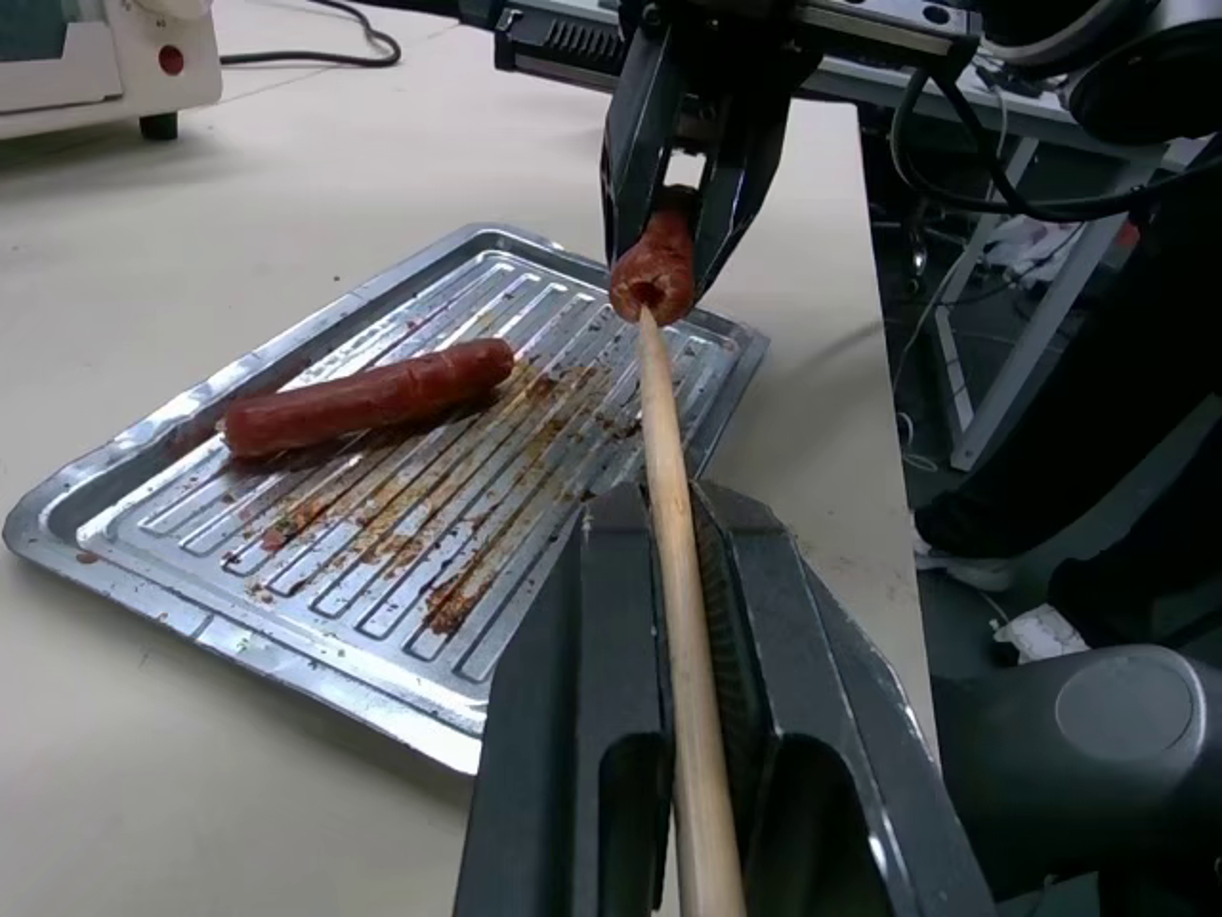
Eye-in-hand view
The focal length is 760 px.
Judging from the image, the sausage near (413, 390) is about three inches long.
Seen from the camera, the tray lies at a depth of seven inches.
